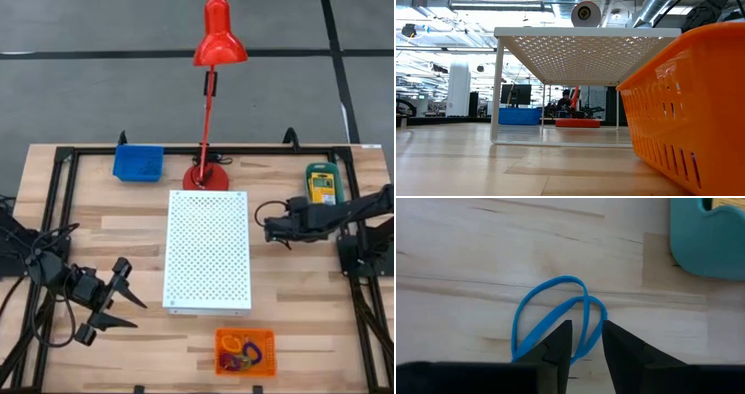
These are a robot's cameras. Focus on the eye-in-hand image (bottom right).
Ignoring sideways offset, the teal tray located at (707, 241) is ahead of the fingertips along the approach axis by 0.7 cm.
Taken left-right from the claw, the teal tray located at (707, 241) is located 6.6 cm right.
